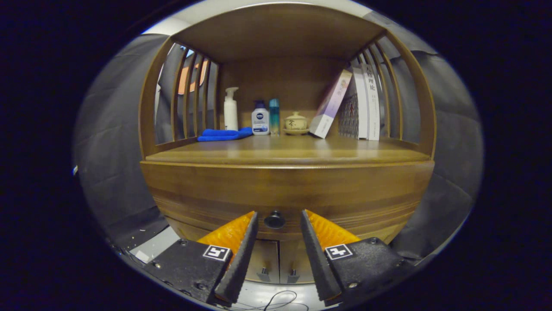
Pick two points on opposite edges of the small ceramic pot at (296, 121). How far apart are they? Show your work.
Physical span ≈ 8.1 cm
Edges: (284, 120), (306, 120)
Span in pixels = 306 − 284 = 22 px
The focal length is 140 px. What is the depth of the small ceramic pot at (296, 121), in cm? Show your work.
Depth = focal length × physical span / span in pixels = 140 × 8.1 / 22 = 51.5 cm
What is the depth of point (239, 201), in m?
0.150
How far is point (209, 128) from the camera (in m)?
0.466
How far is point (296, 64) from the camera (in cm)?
47.3
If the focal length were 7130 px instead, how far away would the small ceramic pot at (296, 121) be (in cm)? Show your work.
Depth = focal length × physical span / span in pixels = 7130 × 8.1 / 22 = 2625.1 cm
